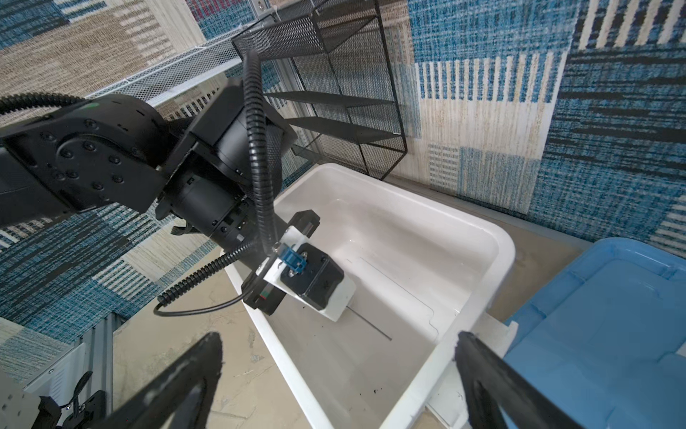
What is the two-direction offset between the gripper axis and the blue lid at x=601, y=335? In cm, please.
Right by 31.7 cm, down by 16.7 cm.

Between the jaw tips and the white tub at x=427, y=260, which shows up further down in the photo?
The jaw tips.

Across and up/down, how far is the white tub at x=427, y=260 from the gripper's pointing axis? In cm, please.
Right by 13.3 cm, down by 13.2 cm.

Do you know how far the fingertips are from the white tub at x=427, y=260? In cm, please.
29.2 cm.

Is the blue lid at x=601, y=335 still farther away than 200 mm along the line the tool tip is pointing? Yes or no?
No.

